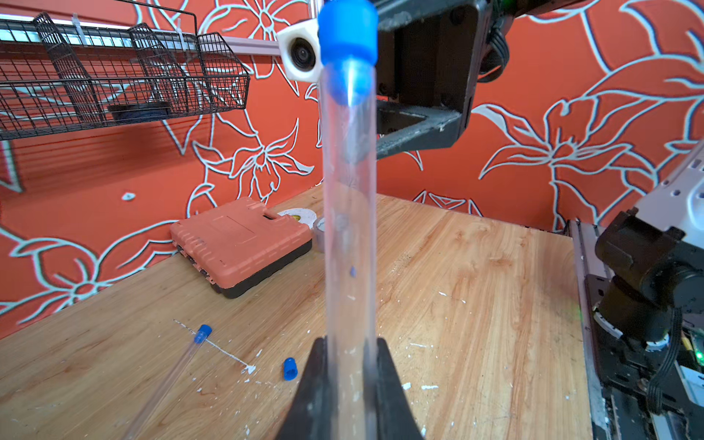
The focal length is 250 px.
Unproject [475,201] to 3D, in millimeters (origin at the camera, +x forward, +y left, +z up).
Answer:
(707, -340, 30)

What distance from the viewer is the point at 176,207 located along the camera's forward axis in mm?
561

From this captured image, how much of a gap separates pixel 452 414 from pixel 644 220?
296 mm

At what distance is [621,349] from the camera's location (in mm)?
305

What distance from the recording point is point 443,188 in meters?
0.748

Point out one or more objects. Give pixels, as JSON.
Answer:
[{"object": "clear test tube", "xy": [348, 209]}, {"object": "blue stopper", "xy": [347, 35]}]

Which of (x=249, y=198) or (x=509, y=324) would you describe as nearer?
(x=509, y=324)

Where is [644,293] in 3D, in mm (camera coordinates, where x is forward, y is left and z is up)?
(283, -331, -87)

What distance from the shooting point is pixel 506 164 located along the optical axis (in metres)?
0.632

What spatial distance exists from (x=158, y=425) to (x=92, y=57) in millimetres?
522

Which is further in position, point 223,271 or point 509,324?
point 223,271

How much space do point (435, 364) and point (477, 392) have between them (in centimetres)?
5.0

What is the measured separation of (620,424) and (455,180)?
55.2 centimetres

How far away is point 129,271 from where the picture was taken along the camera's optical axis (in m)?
0.512

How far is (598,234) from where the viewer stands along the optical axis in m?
0.542

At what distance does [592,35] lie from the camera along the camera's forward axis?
47.2 cm

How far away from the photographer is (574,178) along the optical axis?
0.565 metres

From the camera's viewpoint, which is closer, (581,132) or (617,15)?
(617,15)
